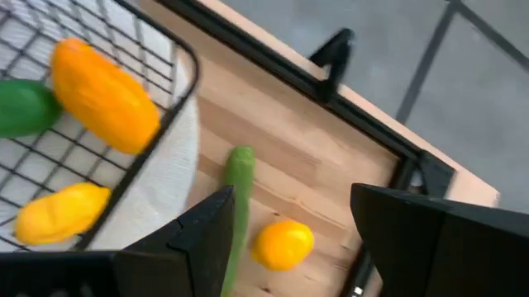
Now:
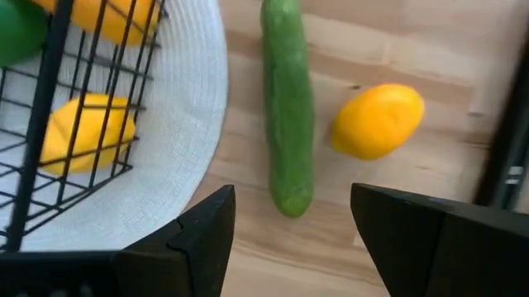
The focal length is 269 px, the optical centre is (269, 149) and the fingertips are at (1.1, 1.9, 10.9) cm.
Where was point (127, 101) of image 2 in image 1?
[111, 189]
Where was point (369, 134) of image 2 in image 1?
[277, 256]
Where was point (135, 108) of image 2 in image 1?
[116, 197]
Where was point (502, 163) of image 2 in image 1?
[352, 283]
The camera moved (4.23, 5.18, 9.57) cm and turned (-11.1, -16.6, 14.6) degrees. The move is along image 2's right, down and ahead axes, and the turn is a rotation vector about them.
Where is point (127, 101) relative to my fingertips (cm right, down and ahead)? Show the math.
Same point in image 1: (111, 189)
Lens distortion: small
Without the rotation = (111, 189) rotated by (11.1, 16.6, -14.6) degrees = (211, 160)
Shift in x = 211 - 127 = 84 px
Pixels from centre = 211 - 269 = -58 px
Depth = (focal length · move right - pixels from centre · move ahead) / shift = (269 · 4.23 - (-58) · 9.57) / 84 = (1137.87 - (-555.06)) / 84 = 1692.93 / 84 = 20.2 cm
Right of the camera ≈ -10.8 cm
Down from the camera ≈ -3.7 cm
Offset = (right, down, depth) - fingertips = (-10.8, -3.7, 20.2) - (1.1, 1.9, 10.9) = (-11.9, -5.6, 9.3) cm
If I closed now, would that point be between the fingertips? no
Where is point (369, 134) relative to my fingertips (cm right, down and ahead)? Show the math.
Same point in image 1: (277, 256)
Lens distortion: small
Without the rotation = (277, 256) rotated by (11.1, 16.6, -14.6) degrees = (376, 189)
Shift in y = 189 - 134 = 55 px
Pixels from centre = 189 - 149 = 40 px
Depth = (focal length · move down - pixels from centre · move ahead) / shift = (269 · 5.18 - 40 · 9.57) / 55 = (1393.42 - 382.8) / 55 = 1010.62 / 55 = 18.4 cm
Right of the camera = (x - centre x) · depth / focal length = (369 - 269) · 18.4 / 269 = 6.8 cm
Down from the camera = (y - centre y) · depth / focal length = (134 - 149) · 18.4 / 269 = -1.0 cm
Offset = (right, down, depth) - fingertips = (6.8, -1.0, 18.4) - (1.1, 1.9, 10.9) = (5.7, -2.9, 7.5) cm
If I closed now, would that point be between the fingertips? no
